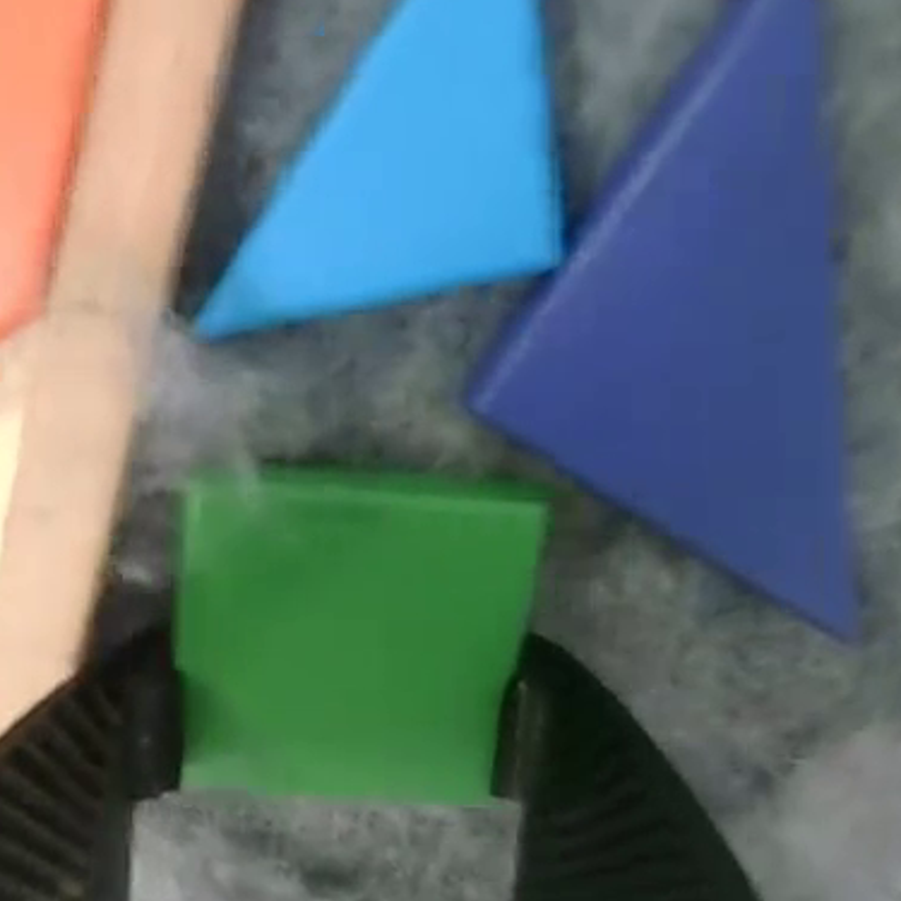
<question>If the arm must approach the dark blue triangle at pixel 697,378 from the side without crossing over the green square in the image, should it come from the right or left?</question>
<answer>Right.</answer>
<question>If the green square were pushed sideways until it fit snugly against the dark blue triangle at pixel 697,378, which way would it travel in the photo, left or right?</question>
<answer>Right.</answer>
